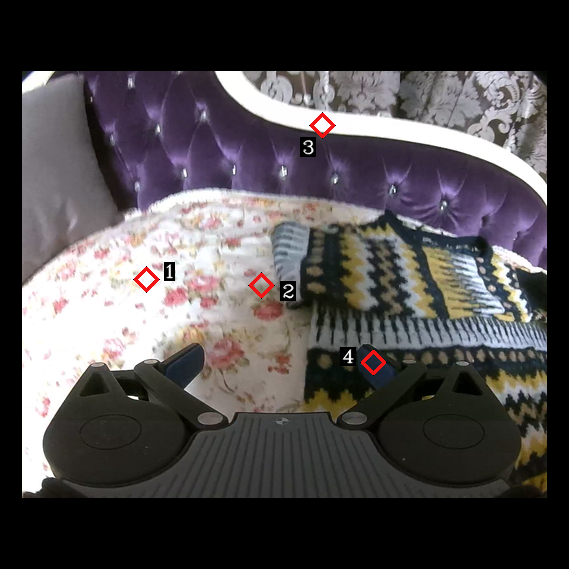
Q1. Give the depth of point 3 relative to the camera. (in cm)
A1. approx. 34.6 centimetres

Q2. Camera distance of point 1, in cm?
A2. approx. 21.7 centimetres

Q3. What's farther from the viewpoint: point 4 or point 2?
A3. point 2

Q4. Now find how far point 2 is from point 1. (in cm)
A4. approx. 11.6 centimetres

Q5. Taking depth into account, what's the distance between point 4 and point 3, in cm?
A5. approx. 39.5 centimetres

